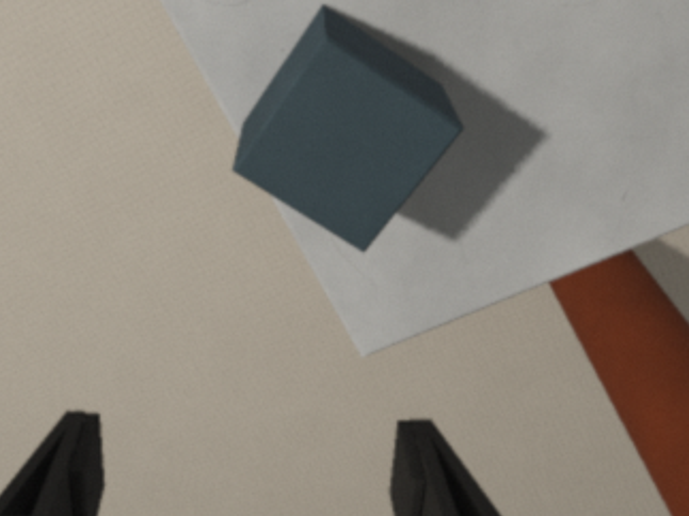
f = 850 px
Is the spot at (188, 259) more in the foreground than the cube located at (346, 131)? No.
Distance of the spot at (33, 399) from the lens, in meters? 1.124 meters.
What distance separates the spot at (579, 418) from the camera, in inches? Its depth is about 45.8 inches.
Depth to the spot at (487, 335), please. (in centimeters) Estimated at 110.1 centimeters.
